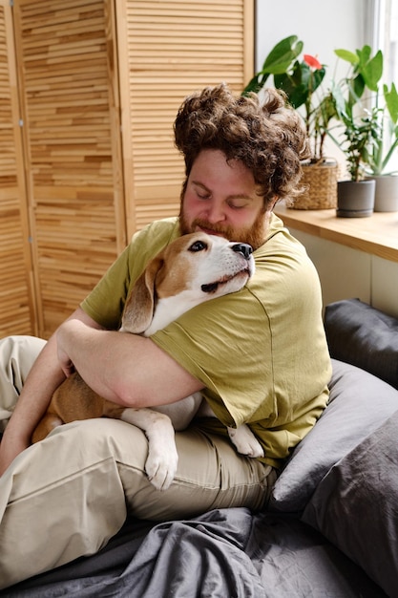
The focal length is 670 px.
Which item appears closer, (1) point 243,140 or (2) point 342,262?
(1) point 243,140

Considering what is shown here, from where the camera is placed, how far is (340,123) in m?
3.27

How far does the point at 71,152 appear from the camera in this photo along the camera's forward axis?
3.37 meters

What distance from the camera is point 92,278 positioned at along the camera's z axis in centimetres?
348

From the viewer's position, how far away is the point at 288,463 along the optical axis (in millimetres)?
1421

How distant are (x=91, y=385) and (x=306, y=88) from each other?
1.96m

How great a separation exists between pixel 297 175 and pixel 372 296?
0.72 meters

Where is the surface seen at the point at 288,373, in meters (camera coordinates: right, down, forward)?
(0.19, 0.16, 1.43)

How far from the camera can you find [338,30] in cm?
327

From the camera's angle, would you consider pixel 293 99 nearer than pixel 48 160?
Yes

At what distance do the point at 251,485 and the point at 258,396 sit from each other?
218 millimetres

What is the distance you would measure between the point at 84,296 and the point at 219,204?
83.4 inches

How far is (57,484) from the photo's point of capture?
123 cm

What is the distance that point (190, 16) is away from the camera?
3.15 meters

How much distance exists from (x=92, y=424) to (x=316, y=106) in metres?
2.42

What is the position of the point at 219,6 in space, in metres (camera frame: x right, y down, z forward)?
(0.09, -1.38, 3.17)

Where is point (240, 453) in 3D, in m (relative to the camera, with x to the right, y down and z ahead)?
(0.09, 0.34, 1.47)

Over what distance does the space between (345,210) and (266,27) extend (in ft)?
3.82

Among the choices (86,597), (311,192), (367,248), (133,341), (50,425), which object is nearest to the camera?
(86,597)

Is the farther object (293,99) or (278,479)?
(293,99)

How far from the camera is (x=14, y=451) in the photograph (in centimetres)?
171

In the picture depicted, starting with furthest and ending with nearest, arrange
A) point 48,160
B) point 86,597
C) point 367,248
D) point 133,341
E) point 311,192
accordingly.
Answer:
1. point 48,160
2. point 311,192
3. point 367,248
4. point 133,341
5. point 86,597

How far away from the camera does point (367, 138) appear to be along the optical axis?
8.61 feet
